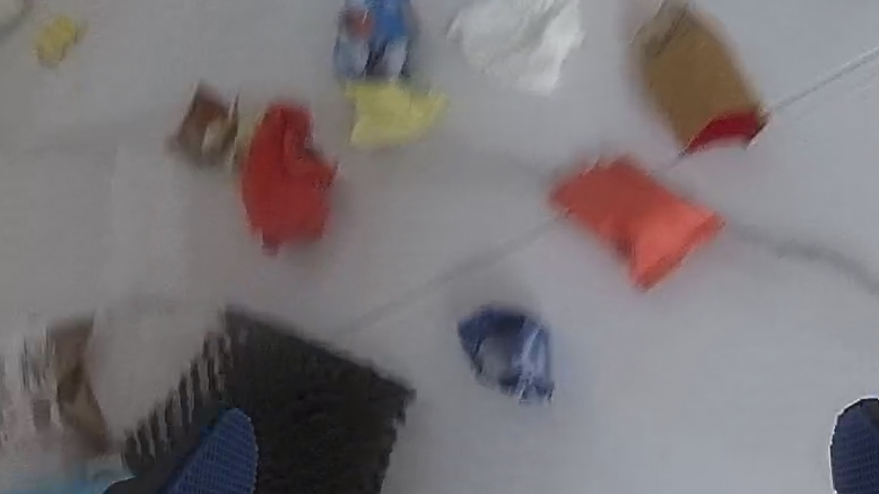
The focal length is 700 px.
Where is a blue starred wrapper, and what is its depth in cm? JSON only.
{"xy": [508, 347], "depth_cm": 30.1}
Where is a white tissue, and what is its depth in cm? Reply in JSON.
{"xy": [521, 31], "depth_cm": 44.6}
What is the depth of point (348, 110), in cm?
44.1
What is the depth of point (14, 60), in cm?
55.6
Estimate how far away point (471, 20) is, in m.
0.463
